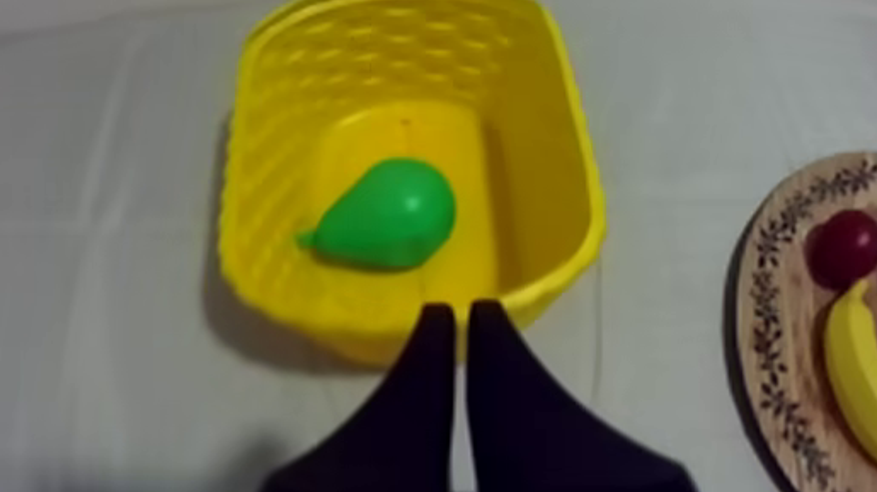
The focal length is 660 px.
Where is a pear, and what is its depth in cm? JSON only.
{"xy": [384, 228], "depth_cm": 39.5}
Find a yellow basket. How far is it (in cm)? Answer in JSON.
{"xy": [399, 67], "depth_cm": 47.1}
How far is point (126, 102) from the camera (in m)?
0.51
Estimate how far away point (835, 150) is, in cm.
49.0
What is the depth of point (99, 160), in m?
0.48
